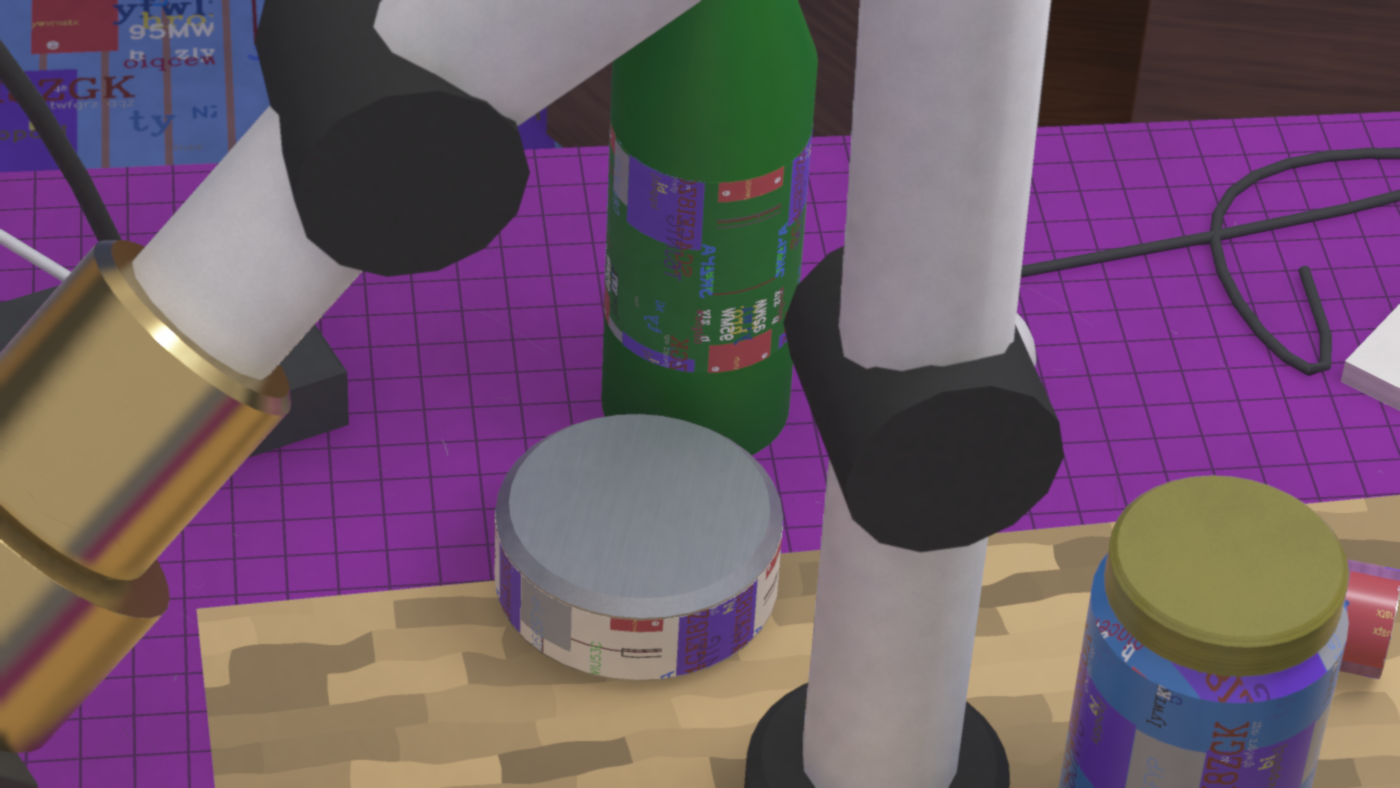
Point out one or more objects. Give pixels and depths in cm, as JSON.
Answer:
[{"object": "can", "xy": [637, 547], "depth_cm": 107.7}]

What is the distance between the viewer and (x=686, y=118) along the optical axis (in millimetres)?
1060

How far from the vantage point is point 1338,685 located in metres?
1.096

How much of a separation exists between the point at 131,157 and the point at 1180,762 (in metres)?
1.728

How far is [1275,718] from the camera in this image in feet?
3.146

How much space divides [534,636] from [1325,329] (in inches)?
11.63

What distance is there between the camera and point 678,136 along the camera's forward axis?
1.066 m

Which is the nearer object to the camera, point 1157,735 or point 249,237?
point 249,237

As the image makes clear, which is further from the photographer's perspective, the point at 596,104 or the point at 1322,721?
the point at 596,104

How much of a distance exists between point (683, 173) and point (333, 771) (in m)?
0.199

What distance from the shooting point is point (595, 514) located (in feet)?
3.563

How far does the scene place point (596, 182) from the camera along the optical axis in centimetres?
125.2

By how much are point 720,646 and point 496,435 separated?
4.77 inches

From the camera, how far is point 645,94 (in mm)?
1064

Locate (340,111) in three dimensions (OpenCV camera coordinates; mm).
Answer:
(-82, -65, 847)

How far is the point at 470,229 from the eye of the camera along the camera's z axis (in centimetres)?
87.7

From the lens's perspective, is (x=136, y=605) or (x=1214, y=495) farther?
(x=1214, y=495)

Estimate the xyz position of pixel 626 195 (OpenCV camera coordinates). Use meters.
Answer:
(-0.022, -0.059, 1.095)
